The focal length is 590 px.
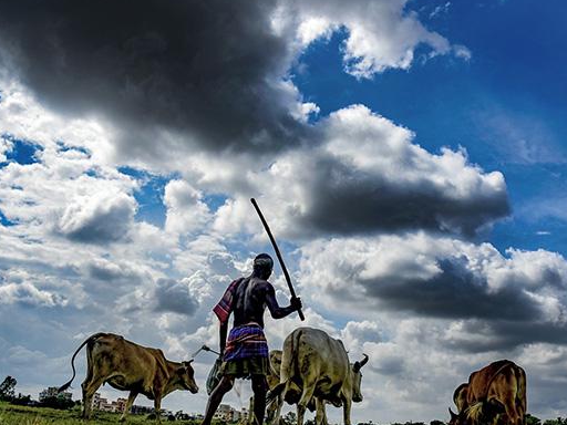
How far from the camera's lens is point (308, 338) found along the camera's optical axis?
12.4 metres

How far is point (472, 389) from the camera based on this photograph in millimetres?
17714

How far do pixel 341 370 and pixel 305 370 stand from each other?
60.5 inches

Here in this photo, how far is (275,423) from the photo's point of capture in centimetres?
884

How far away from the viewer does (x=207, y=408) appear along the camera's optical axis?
28.9 feet

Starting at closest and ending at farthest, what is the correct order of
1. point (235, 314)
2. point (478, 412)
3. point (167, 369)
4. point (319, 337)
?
point (235, 314) < point (319, 337) < point (478, 412) < point (167, 369)

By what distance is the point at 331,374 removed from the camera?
12.9 meters

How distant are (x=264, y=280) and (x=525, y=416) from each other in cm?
920

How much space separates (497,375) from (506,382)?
358 millimetres

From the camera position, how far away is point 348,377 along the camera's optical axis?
14009 mm

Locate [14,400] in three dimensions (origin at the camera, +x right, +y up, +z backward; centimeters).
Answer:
(-1006, -708, -2196)

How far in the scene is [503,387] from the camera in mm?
15588

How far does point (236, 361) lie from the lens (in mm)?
8884

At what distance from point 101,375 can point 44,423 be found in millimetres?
8935

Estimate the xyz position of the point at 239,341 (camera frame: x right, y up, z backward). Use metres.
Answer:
(-0.67, -2.00, -9.01)

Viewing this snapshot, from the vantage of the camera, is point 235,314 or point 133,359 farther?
point 133,359

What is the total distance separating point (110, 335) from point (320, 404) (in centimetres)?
714

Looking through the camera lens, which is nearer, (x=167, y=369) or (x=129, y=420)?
(x=129, y=420)

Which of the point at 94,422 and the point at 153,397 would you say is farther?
the point at 153,397

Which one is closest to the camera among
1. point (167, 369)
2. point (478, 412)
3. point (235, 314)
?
point (235, 314)

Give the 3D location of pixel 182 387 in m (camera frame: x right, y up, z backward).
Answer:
(-3.94, -6.87, -22.78)

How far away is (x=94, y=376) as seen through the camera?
690 inches

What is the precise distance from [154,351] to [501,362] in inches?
452
